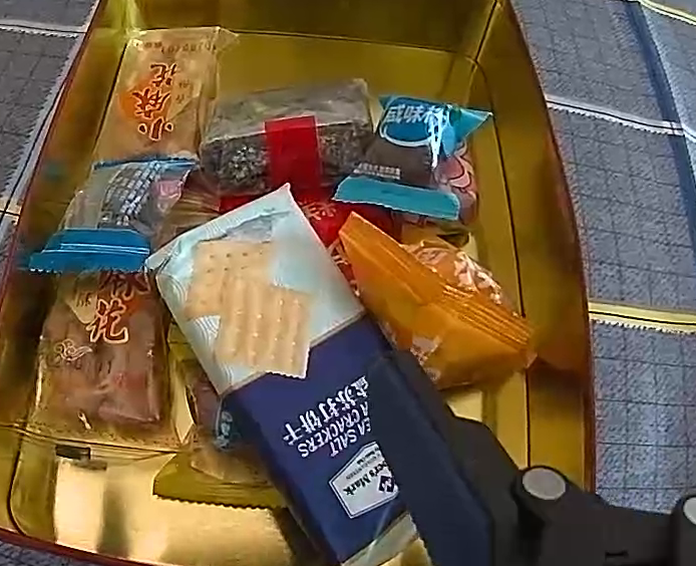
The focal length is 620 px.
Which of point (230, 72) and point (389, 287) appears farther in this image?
point (230, 72)

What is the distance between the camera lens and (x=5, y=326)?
158 millimetres

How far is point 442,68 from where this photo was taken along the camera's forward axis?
28.6cm

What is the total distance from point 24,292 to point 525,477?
0.498ft

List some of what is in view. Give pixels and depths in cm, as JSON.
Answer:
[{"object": "cracker packet", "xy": [284, 345], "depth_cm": 17.8}, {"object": "tin", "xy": [541, 114], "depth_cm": 21.9}]

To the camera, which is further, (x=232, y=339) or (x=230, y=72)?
(x=230, y=72)

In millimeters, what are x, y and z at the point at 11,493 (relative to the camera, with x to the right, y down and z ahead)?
(-102, 72, 170)

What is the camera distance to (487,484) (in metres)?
0.085

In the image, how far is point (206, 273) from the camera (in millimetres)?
177

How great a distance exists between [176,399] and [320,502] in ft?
0.185

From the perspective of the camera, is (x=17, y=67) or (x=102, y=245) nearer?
(x=102, y=245)

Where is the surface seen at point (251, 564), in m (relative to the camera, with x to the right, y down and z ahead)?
(-0.025, 0.091, 0.183)

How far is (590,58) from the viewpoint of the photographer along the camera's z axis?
1.022 ft

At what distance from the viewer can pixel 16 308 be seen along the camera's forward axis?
0.542 ft

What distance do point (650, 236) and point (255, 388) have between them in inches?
7.86

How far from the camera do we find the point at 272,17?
10.59 inches

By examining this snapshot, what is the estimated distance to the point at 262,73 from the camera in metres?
0.268

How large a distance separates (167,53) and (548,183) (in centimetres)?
16.4
